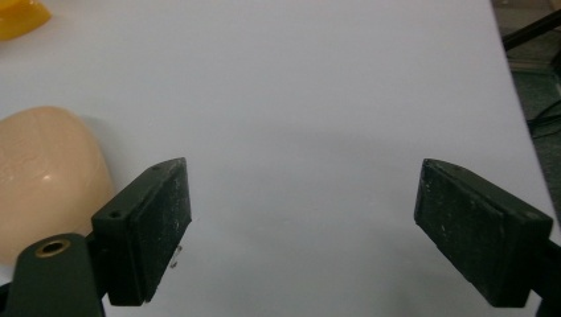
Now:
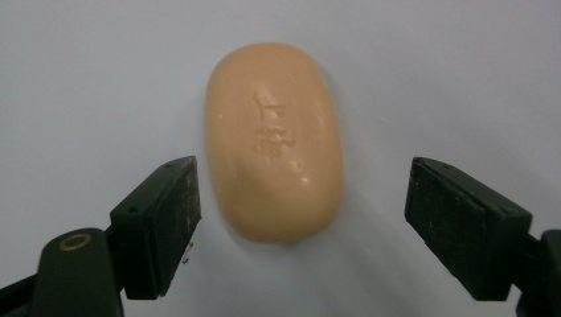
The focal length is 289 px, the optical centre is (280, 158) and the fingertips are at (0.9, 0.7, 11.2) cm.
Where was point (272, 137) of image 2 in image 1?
[15, 162]
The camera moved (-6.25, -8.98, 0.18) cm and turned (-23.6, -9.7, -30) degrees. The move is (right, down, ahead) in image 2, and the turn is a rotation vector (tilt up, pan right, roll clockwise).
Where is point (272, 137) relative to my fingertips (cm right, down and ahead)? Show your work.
Match in image 1: (15, 162)
Lens distortion: small
With the camera's turn undone = (15, 162) rotated by (23.6, 9.7, 30) degrees = (120, -83)
Shift in y = -83 - 137 = -220 px
Pixels from centre = -83 - 158 = -241 px
Depth = (focal length * move down - pixels from centre * move ahead) / shift = (289 * (-8.98) - (-241) * 0.18) / (-220) = (-2595.22 - (-43.38)) / (-220) = -2551.84 / (-220) = 11.6 cm
Right of the camera = (x - centre x) * depth / focal length = (272 - 280) * 11.6 / 289 = -0.3 cm
Down from the camera = (y - centre y) * depth / focal length = (137 - 158) * 11.6 / 289 = -0.8 cm
From the fingertips = (right, down, depth) - fingertips = (-0.3, -0.8, 11.6) - (0.9, 0.7, 11.2) = (-1.2, -1.5, 0.4) cm
Would closing now pinch that exact spot? maybe
